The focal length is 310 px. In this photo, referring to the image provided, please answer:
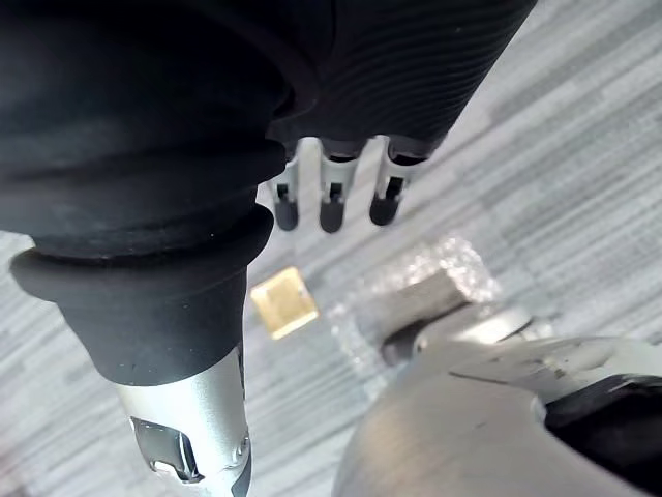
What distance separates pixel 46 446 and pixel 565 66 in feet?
4.525

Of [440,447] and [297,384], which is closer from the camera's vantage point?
[440,447]

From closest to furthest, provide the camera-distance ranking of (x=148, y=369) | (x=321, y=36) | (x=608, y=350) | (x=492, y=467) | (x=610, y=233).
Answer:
(x=321, y=36), (x=148, y=369), (x=492, y=467), (x=608, y=350), (x=610, y=233)

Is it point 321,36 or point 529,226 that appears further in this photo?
point 529,226

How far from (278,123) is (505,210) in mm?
620

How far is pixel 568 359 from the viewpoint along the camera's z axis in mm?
167

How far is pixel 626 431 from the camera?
13.6 centimetres

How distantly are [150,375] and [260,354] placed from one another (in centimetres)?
60.2

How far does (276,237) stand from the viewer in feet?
2.063

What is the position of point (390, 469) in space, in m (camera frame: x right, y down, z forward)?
(0.026, 0.080, 0.120)

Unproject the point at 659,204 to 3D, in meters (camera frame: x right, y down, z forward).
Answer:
(0.607, -0.102, 0.550)

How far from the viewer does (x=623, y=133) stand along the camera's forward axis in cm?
56.1

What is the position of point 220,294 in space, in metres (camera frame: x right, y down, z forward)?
(-0.020, 0.007, 0.062)

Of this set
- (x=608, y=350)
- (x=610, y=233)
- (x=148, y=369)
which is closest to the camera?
(x=148, y=369)

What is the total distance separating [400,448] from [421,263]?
50.3 centimetres

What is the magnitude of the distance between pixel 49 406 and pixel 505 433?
98.1 centimetres

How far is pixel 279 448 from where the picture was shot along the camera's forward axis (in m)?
0.635

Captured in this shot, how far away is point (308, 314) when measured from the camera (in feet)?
2.038

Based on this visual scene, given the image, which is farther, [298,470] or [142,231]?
[298,470]

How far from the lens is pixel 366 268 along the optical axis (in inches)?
24.07

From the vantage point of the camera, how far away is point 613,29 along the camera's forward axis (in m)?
0.564

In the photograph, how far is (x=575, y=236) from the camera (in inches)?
22.36

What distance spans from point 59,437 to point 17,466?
0.160m
